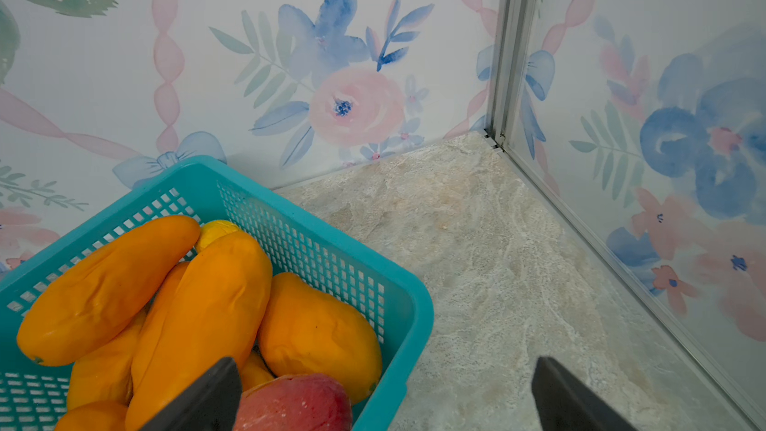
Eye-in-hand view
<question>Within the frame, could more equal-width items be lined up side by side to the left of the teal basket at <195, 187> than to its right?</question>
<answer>no</answer>
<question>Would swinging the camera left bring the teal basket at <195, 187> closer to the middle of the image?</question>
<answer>yes</answer>
